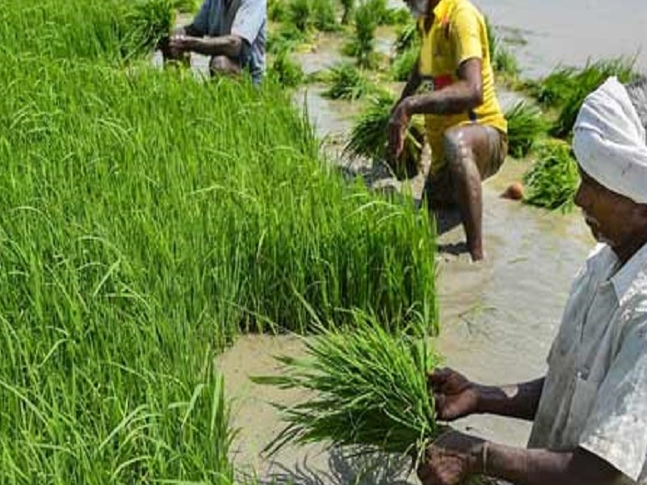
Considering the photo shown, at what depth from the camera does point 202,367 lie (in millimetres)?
2499

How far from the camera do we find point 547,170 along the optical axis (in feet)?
15.3

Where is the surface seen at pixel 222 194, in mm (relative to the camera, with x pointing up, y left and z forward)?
(180, 378, 3221)

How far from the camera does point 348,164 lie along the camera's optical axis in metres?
4.89

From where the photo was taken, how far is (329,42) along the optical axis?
8200mm

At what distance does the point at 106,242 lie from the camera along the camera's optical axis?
245cm

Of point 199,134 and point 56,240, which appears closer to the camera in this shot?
point 56,240

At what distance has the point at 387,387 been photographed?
2.08m

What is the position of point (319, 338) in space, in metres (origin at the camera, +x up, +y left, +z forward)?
(-0.27, 0.01, 2.40)

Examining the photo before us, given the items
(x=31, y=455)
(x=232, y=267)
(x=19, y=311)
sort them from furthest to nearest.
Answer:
(x=232, y=267), (x=19, y=311), (x=31, y=455)

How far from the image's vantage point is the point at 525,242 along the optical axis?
13.5 feet

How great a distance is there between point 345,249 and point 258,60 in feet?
7.51

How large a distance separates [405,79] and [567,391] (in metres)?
4.99

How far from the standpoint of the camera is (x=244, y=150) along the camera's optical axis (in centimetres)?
365

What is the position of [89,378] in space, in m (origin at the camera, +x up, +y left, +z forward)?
(-0.32, 0.55, 1.98)

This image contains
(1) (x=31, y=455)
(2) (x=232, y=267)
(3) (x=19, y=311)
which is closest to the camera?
(1) (x=31, y=455)

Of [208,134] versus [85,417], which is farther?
[208,134]

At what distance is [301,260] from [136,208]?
0.61m

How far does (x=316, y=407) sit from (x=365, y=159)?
2.86 metres

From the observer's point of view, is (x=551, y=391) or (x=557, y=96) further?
(x=557, y=96)

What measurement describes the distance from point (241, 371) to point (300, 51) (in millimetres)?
5257

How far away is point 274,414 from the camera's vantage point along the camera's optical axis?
271cm

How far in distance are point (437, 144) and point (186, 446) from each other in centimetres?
256
